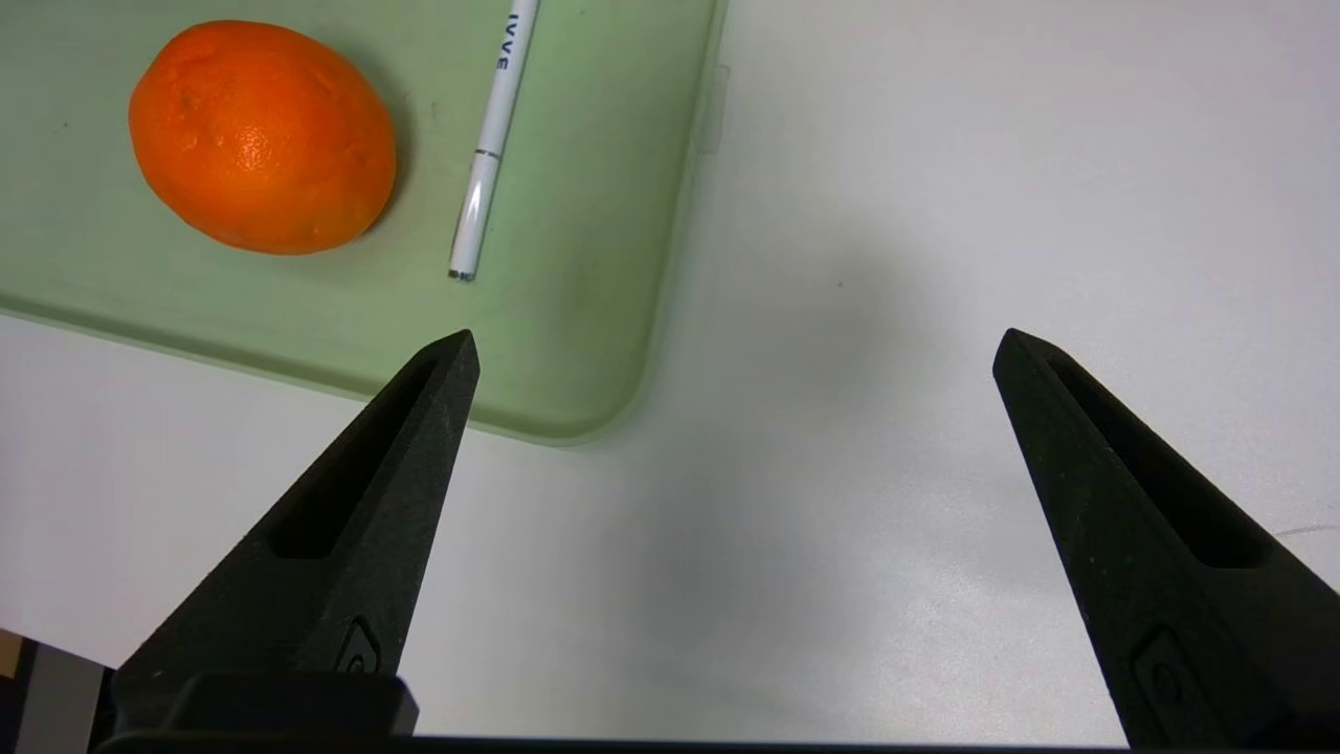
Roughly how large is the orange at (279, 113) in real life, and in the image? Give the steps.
True size ≈ 7.2 cm
Endpoints: (207, 234), (321, 44)
Apparent size = √((321 − 207)² + (234 − 44)²) = 222 px
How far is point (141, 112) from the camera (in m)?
0.20
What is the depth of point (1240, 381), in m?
0.20
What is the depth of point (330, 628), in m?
0.07
